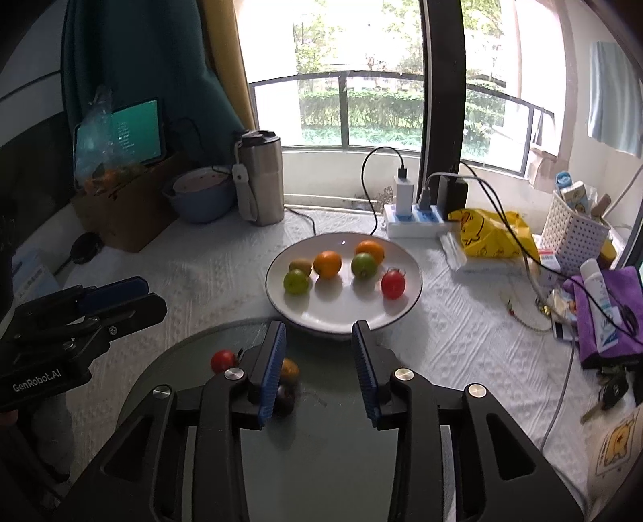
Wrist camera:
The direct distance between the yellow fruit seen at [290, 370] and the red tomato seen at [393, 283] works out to 14.0cm.
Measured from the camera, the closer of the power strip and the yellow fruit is the yellow fruit.
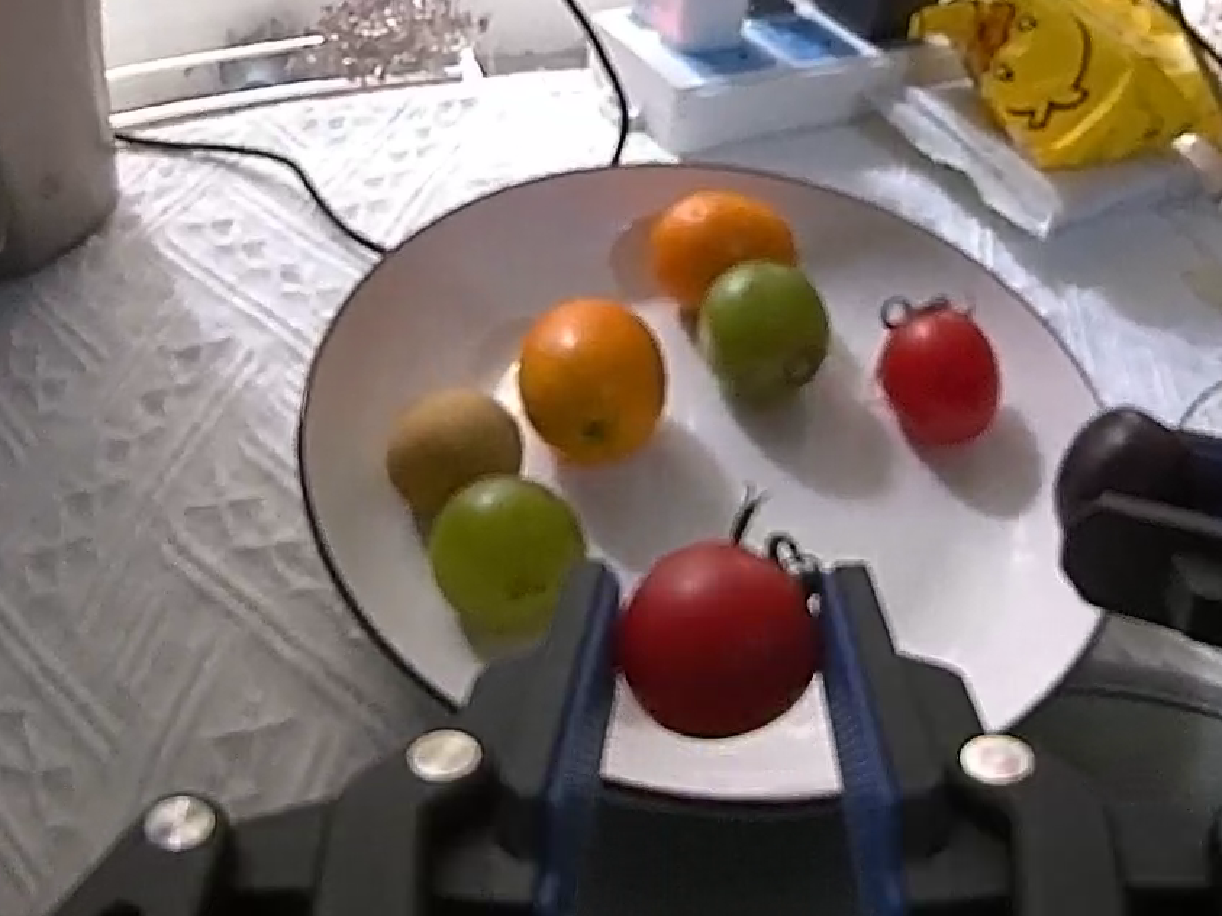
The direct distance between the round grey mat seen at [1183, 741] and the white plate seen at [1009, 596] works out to 5.8cm.
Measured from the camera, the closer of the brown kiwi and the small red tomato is the brown kiwi.
